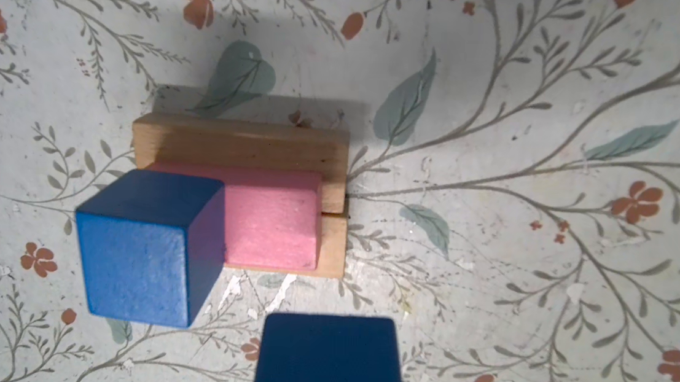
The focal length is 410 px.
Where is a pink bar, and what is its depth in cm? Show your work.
Position in the image: (273, 199)
Endpoints: (229, 265), (235, 167)
Span in the image = sqrt((235 - 229)**2 + (265 - 167)**2) = 98 px
Physical span ~ 3.1 cm
Distance = focal length * physical span / span in the image = 410 * 3.1 / 98 = 13.0 cm
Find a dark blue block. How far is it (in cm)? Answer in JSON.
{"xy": [150, 222], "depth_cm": 10.2}
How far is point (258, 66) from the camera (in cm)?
14.5
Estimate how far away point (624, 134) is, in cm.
14.1
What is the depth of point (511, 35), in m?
0.134
